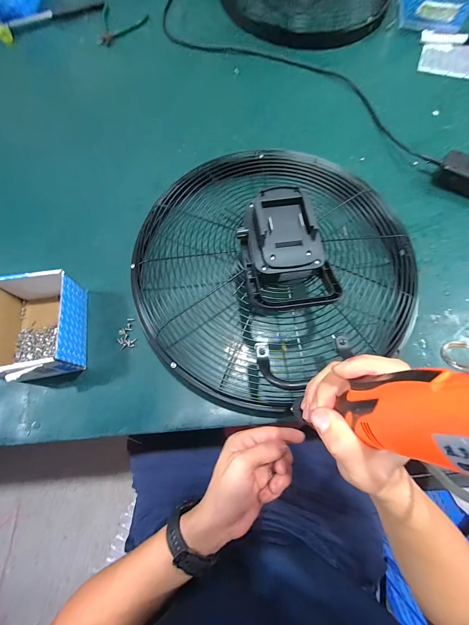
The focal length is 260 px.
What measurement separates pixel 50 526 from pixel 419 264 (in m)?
1.353

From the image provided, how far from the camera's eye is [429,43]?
2.058 ft

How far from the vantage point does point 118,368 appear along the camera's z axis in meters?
0.389

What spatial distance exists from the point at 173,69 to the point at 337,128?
0.394m

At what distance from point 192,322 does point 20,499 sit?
108.0 centimetres

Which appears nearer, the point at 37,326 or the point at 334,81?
the point at 37,326

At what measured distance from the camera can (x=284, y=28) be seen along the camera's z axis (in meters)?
0.651

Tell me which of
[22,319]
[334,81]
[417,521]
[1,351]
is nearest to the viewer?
[417,521]

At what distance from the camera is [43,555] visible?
0.889m

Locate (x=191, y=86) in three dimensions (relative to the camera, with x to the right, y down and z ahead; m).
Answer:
(-0.095, -0.497, 0.578)

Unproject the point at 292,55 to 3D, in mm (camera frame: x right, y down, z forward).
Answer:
(139, -614, 627)

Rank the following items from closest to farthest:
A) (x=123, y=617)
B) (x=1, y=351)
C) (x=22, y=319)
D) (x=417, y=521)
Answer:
1. (x=417, y=521)
2. (x=123, y=617)
3. (x=1, y=351)
4. (x=22, y=319)

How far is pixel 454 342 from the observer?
0.407 meters

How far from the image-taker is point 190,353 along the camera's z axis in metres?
0.404

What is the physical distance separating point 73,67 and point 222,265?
0.590 metres

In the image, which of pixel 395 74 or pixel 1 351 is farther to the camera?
pixel 395 74

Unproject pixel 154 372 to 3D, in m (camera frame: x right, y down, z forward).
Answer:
(-0.119, 0.089, 0.391)

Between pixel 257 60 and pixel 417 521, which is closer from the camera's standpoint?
pixel 417 521

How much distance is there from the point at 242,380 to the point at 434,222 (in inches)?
17.77

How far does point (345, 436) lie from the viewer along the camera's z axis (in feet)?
0.582

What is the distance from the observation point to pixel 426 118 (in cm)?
55.7

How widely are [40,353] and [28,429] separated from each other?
0.338ft

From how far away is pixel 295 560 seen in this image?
0.331m
